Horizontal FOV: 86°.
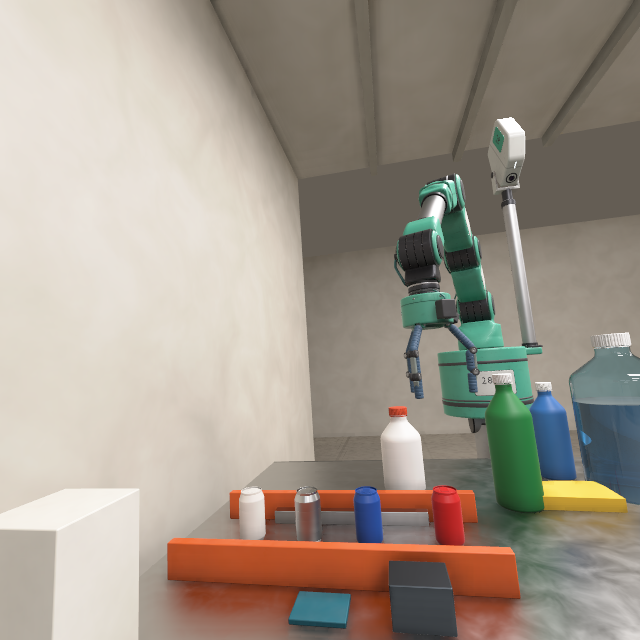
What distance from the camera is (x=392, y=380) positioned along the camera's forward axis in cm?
590.4

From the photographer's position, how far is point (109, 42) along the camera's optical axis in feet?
3.534

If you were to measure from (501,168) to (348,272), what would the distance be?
4809mm

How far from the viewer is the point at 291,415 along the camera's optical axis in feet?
8.653

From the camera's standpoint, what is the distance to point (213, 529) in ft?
2.533

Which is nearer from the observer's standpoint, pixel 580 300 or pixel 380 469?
pixel 380 469

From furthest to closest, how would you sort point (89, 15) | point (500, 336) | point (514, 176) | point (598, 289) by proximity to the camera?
1. point (598, 289)
2. point (514, 176)
3. point (500, 336)
4. point (89, 15)

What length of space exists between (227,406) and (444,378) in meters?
0.992

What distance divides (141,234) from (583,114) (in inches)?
145.05

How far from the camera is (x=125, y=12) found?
3.822ft

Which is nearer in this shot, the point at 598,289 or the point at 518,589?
the point at 518,589

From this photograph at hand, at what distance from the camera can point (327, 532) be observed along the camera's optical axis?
0.722 meters

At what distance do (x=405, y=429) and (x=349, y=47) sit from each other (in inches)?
93.96

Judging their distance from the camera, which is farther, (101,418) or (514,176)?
(514,176)

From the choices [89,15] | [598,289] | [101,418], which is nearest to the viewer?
[101,418]

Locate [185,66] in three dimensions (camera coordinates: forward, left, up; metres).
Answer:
(1.531, 0.601, 1.133)

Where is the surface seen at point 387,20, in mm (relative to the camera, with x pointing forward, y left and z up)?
(2025, -399, 1770)

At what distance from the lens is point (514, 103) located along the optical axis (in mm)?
2759

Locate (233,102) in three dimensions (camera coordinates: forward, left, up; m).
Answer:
(2.054, 0.519, 1.304)

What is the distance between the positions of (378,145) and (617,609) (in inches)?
132.99

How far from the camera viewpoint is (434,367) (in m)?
5.798

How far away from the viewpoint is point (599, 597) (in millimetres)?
480

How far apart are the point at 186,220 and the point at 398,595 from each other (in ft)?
4.617
